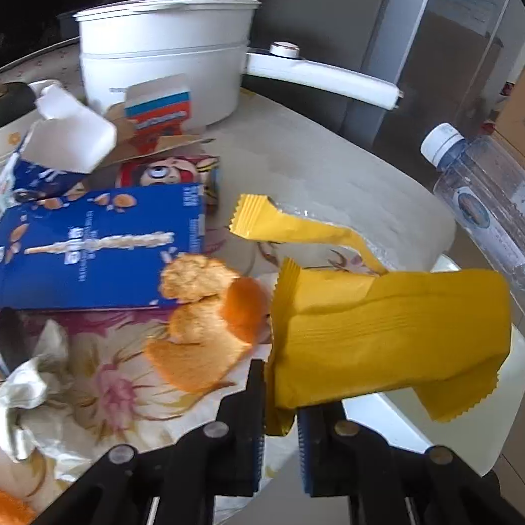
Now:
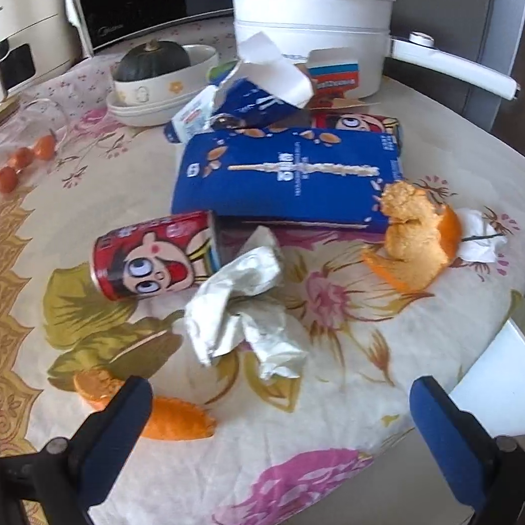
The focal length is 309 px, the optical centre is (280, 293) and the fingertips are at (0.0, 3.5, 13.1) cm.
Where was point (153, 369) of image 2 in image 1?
out of view
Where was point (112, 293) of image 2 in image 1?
out of view
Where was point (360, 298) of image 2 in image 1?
[148, 393]
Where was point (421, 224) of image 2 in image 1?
[220, 299]
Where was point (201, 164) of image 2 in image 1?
[5, 247]
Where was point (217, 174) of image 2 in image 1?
[16, 259]
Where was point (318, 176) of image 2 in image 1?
[104, 254]
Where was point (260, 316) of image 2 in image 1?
[39, 429]
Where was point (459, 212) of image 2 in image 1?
[265, 280]
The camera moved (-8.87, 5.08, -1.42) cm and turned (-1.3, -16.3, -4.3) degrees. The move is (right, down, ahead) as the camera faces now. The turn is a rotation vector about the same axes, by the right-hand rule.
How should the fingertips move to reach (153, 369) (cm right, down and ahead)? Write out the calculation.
Same point in image 1: out of view, so can't triangulate
Depth ~ 18.2 cm
Right of the camera ~ -8.1 cm
Down from the camera ~ 4.9 cm
From the fingertips = (right, down, depth) - fingertips = (-8.1, 4.9, 18.2) - (0.0, 3.5, 13.1) = (-8.1, 1.4, 5.1) cm
Would the fingertips close on that exact spot? no
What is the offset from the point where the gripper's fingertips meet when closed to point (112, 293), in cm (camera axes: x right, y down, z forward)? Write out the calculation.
Same point in image 1: out of view, so can't triangulate
Depth ~ 18.2 cm
Right of the camera ~ -11.0 cm
Down from the camera ~ 0.0 cm
From the fingertips = (right, down, depth) - fingertips = (-11.0, 0.0, 18.2) - (0.0, 3.5, 13.1) = (-11.0, -3.5, 5.1) cm
Would the fingertips close on that exact spot? no
